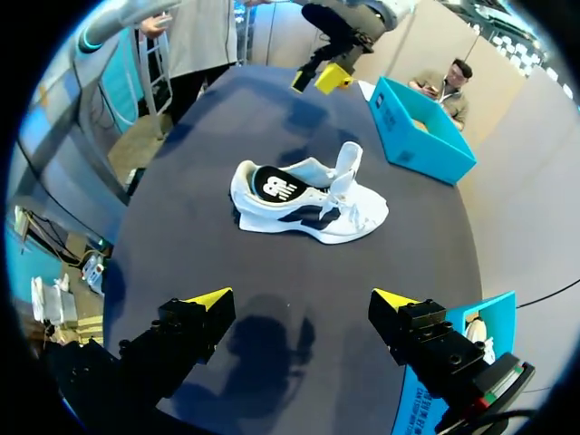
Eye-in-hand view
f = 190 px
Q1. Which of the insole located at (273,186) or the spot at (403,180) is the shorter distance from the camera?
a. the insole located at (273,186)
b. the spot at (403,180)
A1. a.

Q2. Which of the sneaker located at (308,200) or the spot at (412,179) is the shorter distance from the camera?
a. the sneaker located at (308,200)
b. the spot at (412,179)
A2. a.

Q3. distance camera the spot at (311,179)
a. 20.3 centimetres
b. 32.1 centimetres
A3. b.

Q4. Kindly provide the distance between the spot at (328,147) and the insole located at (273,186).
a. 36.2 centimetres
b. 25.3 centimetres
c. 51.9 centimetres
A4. b.

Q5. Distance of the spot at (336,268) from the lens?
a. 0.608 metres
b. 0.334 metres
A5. b.

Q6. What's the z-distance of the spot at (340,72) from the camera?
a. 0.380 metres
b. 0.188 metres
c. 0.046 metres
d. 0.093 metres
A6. b.

